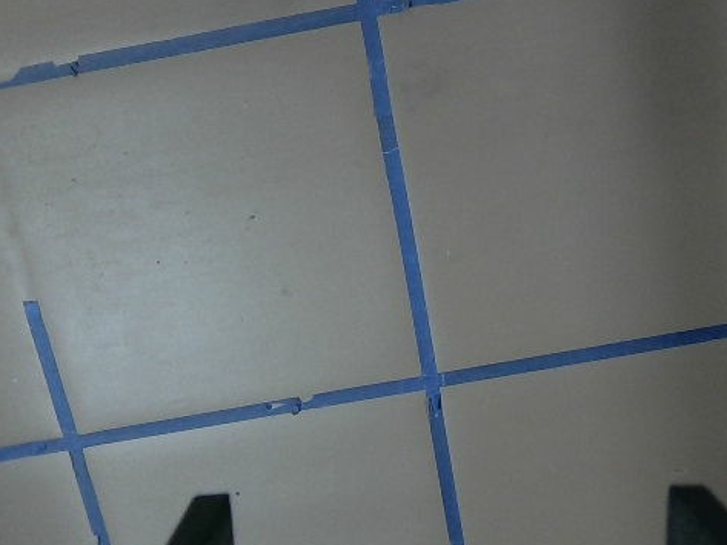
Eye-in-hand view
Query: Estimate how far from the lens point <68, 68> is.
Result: 0.432 meters
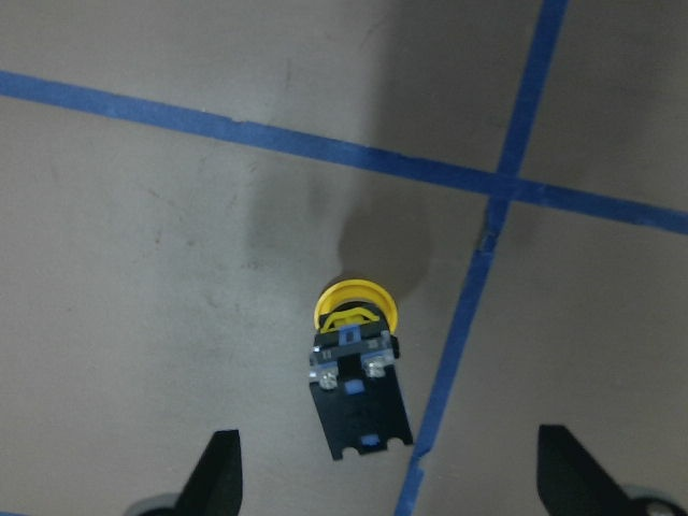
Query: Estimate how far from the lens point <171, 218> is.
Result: 0.200 meters
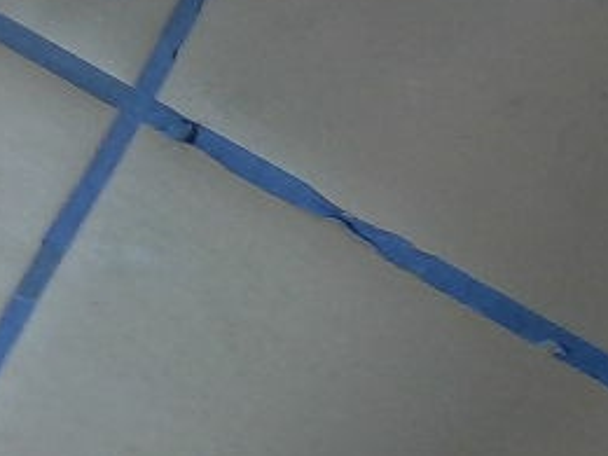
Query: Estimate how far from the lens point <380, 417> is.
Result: 0.383 meters
